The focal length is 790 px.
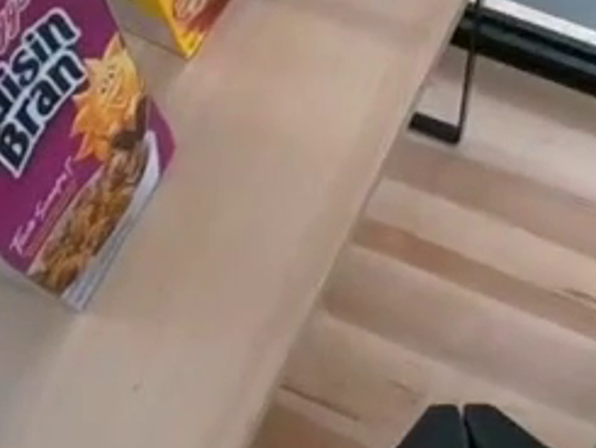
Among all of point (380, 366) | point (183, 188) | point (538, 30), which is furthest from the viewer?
point (538, 30)

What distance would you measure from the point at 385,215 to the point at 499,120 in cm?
9.1

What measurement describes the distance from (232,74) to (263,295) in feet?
0.303

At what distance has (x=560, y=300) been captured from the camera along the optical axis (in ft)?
1.375

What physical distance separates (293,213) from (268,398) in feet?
0.225

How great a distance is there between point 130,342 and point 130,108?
0.080m

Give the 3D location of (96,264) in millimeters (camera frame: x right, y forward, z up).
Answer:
(-70, 286, -15)

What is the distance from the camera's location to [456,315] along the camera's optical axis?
16.67 inches

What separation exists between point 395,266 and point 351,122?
15.0 cm

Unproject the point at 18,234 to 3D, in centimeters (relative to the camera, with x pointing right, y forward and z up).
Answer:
(-8.0, 23.9, -0.4)

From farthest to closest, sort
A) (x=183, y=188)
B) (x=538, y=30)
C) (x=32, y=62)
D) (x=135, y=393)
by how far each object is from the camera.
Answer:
(x=538, y=30) > (x=183, y=188) > (x=135, y=393) > (x=32, y=62)

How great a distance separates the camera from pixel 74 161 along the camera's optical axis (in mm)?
250

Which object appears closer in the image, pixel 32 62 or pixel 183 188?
pixel 32 62

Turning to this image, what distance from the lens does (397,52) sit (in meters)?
0.317

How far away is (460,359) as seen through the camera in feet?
1.357

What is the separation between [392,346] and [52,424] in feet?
0.653

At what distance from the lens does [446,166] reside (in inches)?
18.05

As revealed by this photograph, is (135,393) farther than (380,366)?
No

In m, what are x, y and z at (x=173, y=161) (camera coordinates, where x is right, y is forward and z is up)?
(-0.046, 0.310, 0.023)

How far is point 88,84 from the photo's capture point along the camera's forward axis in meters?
0.243

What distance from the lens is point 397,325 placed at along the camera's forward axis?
426mm

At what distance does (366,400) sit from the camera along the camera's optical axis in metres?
0.412
